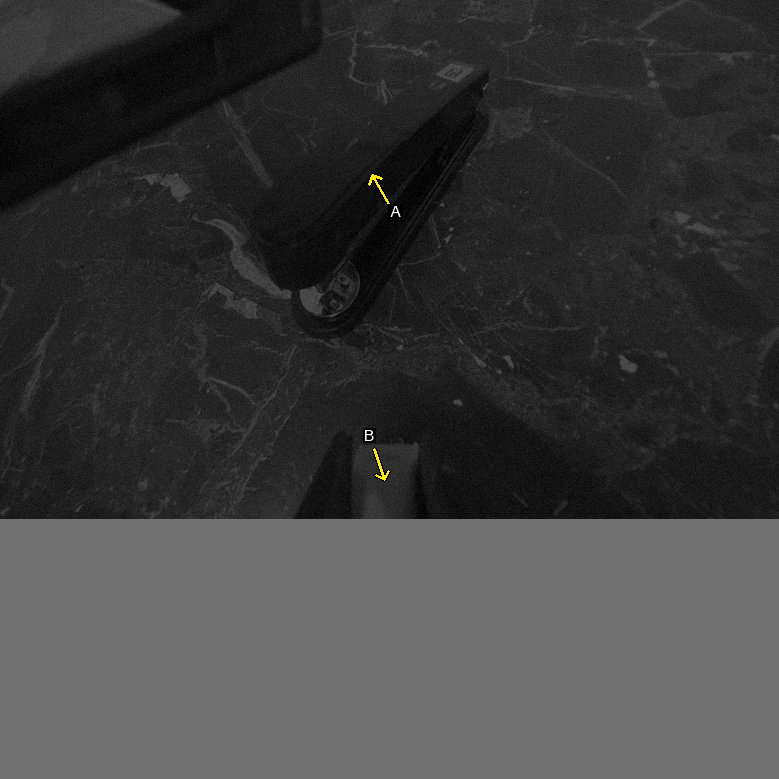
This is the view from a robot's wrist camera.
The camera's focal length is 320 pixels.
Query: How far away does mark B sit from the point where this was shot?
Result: 8.3cm
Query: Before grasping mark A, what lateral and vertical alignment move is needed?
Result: 0.2cm to the left and 6.3cm up
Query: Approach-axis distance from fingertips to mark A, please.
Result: 5.2cm
